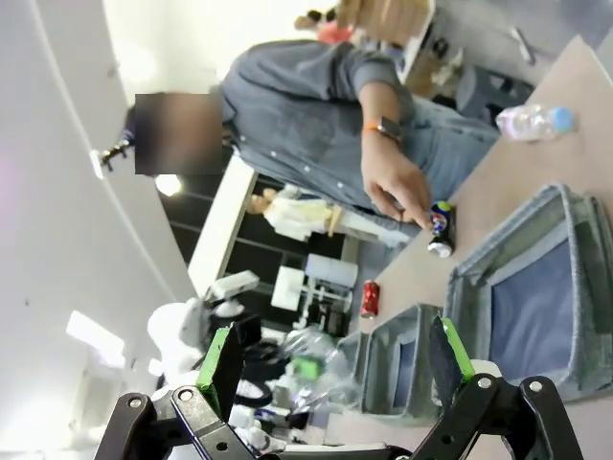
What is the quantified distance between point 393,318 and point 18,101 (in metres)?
1.95

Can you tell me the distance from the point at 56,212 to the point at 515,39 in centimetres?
310.2

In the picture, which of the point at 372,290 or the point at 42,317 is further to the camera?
the point at 42,317

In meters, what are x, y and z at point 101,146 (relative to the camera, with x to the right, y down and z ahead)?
(-1.488, -0.683, 2.230)

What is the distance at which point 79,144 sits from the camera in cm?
193.9

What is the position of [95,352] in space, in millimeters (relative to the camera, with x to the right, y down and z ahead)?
(-1748, 947, 2490)

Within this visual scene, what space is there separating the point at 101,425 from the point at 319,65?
3406mm

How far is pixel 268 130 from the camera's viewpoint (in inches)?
32.82

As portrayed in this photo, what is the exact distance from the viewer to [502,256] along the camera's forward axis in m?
0.45

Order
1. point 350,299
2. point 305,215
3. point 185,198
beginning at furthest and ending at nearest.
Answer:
point 185,198, point 350,299, point 305,215

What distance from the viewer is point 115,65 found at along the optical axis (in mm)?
2181

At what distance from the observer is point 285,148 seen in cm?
84.4

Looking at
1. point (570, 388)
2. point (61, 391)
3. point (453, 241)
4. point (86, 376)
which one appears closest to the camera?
point (570, 388)

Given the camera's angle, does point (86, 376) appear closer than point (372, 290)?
No

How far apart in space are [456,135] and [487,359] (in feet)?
1.79

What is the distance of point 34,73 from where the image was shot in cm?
132.5

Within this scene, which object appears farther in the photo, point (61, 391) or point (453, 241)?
point (61, 391)

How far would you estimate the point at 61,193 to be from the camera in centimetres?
184.7

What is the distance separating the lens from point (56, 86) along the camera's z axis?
153.4 centimetres

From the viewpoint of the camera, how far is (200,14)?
2863 millimetres

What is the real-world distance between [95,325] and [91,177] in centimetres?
120.0

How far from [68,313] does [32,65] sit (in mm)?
1661

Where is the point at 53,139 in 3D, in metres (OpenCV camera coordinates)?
(-1.477, -0.588, 1.644)
